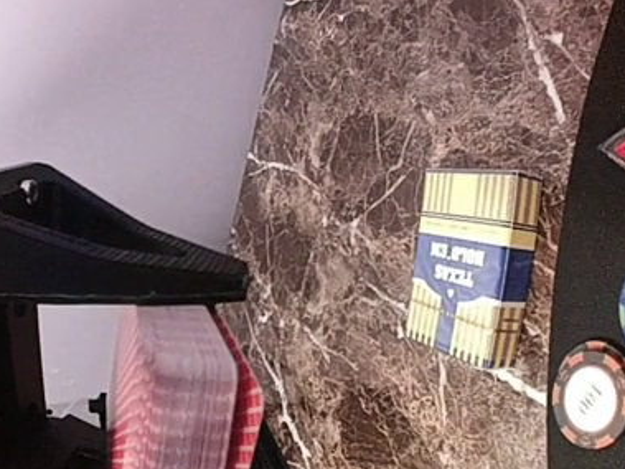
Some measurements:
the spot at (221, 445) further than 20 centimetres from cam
no
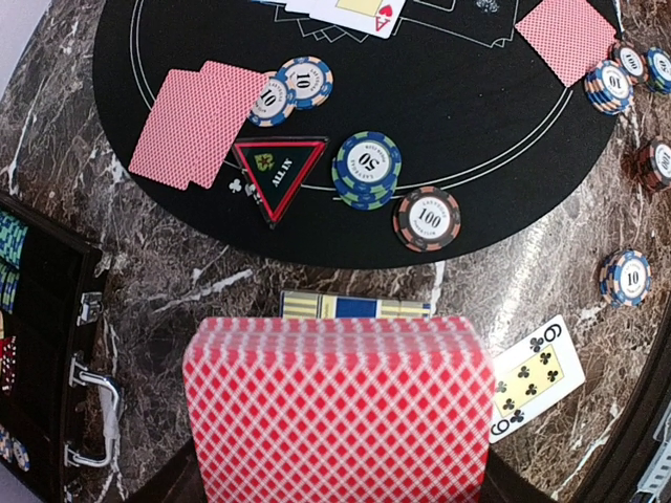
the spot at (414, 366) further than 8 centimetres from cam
no
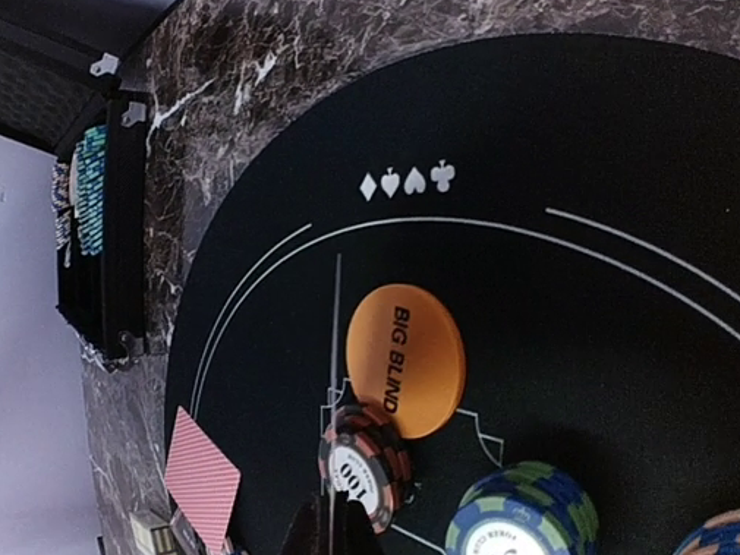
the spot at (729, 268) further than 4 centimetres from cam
yes
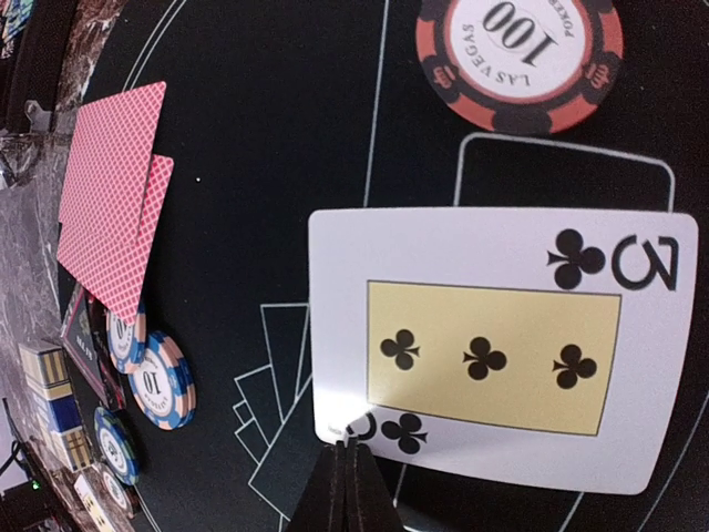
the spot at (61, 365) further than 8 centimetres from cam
yes
